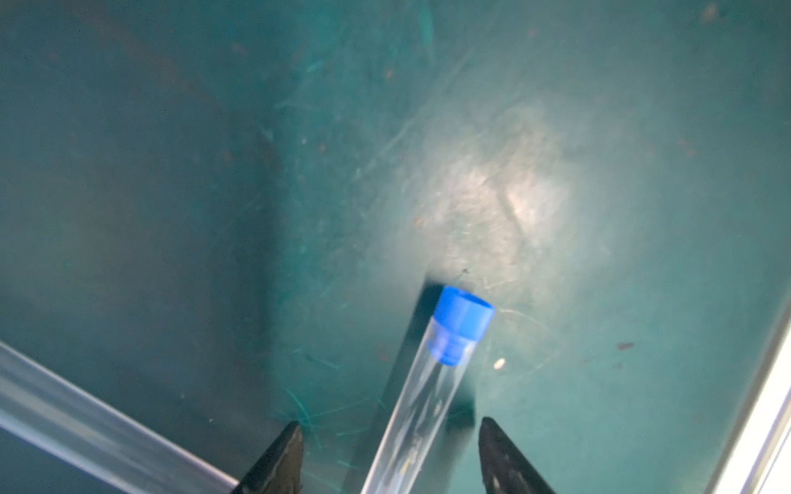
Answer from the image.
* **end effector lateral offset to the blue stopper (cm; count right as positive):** 2.2
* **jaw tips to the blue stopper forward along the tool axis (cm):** 0.7
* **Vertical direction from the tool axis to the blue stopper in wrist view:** up
